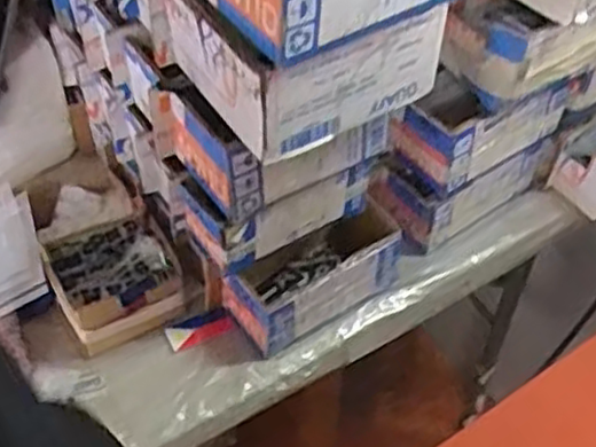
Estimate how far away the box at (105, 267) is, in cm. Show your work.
Endpoints: (64, 163), (150, 333)
Physical size ≈ 18.8 cm
Size in the image = sqrt((150 - 64)^2 + (333 - 163)^2) = 191 px
Focal length ≈ 810 px
Depth = focal length * physical size / size in the image = 810 * 18.8 / 191 = 79.7 cm
